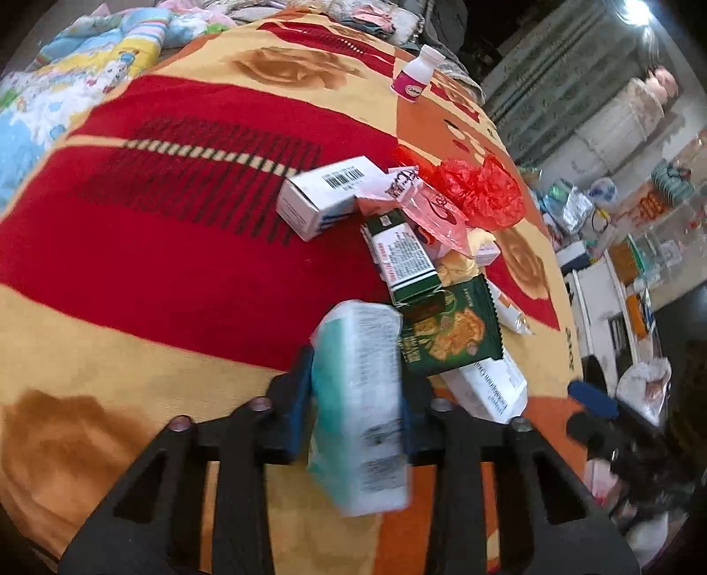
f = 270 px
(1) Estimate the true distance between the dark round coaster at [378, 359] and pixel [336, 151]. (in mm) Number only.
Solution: Not visible.
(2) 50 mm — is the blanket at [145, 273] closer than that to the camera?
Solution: No.
